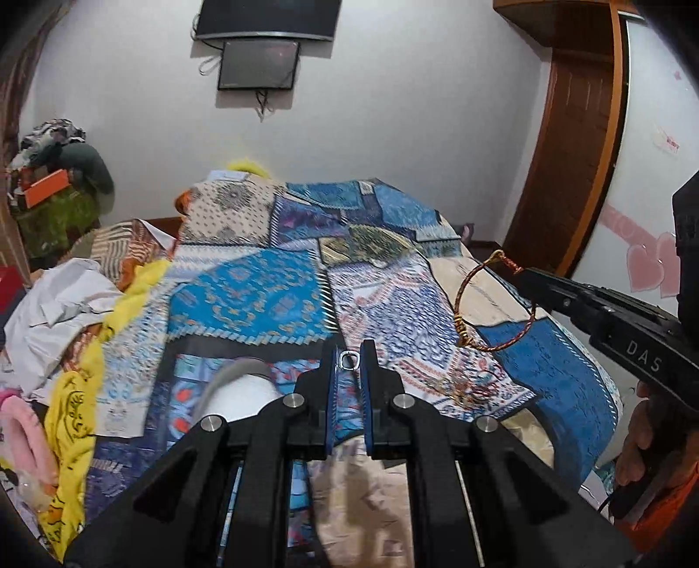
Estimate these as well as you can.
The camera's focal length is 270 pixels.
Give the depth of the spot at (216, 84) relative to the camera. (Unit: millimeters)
992 mm
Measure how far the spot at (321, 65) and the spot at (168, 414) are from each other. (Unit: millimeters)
1574 mm
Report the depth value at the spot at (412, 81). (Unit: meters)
1.247 m
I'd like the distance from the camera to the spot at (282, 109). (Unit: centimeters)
119.5 cm
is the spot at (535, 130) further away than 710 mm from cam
yes
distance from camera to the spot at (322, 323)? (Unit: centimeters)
34.3 cm
